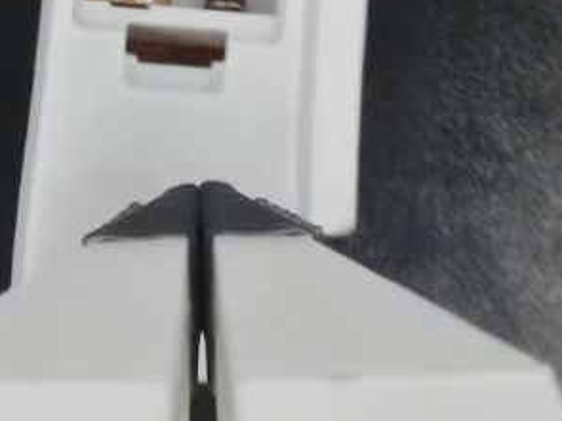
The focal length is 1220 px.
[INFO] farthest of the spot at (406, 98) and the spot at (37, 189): the spot at (406, 98)
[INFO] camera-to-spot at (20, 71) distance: 8.5 inches
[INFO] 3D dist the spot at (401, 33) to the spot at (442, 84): 0.5 inches
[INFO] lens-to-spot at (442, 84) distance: 8.8 inches
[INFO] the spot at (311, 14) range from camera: 7.9 inches
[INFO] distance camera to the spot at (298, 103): 7.7 inches
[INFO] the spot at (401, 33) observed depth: 8.8 inches
